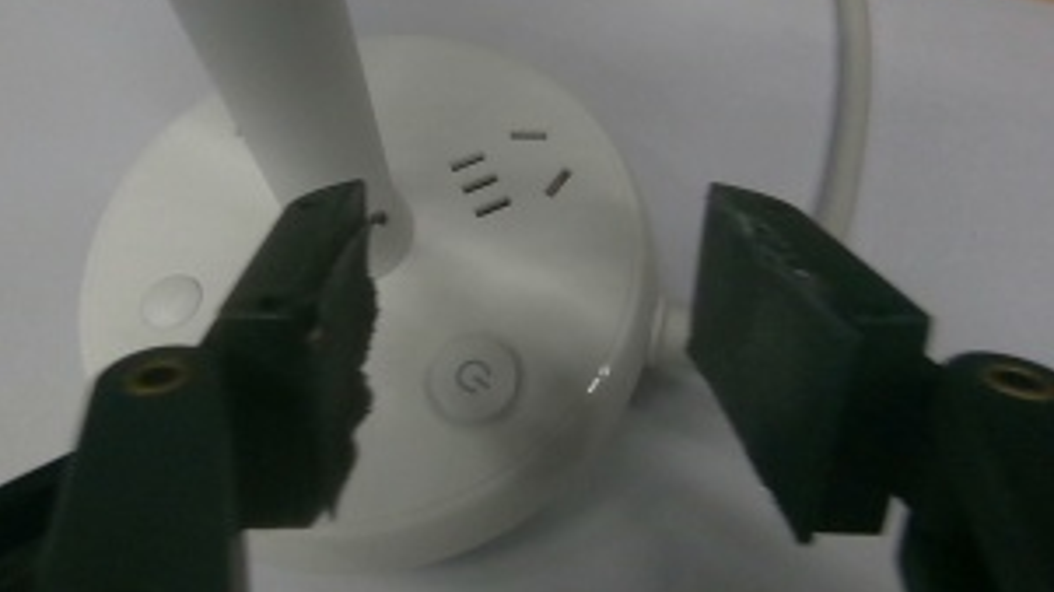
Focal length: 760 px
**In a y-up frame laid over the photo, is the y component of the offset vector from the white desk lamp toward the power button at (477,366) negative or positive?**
negative

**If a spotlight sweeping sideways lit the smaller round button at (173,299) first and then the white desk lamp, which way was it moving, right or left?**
right

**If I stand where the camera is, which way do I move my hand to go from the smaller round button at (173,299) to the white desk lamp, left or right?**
right

